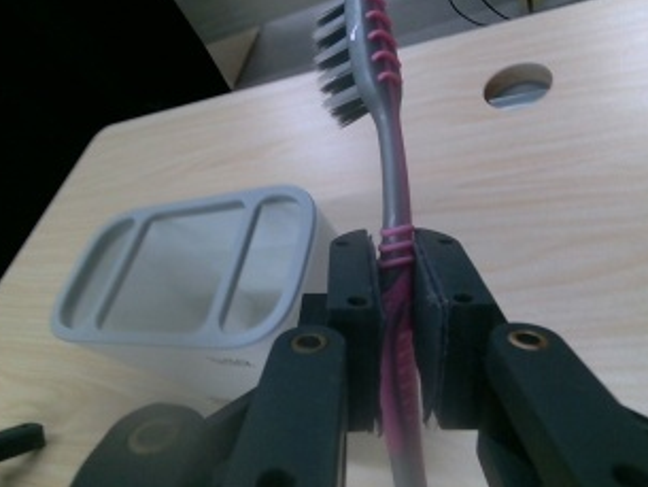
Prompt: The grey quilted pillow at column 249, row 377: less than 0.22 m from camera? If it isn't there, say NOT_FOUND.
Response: NOT_FOUND

Prompt: Where in the image can you see any holder? If it isn't there, say NOT_FOUND.
Response: column 181, row 279

Prompt: For my depth test, please say which of the toothbrush at column 389, row 147 and the spot at pixel column 561, row 139 is the farther object. If it isn't there, say NOT_FOUND.
Response: The spot at pixel column 561, row 139 lies farther out.

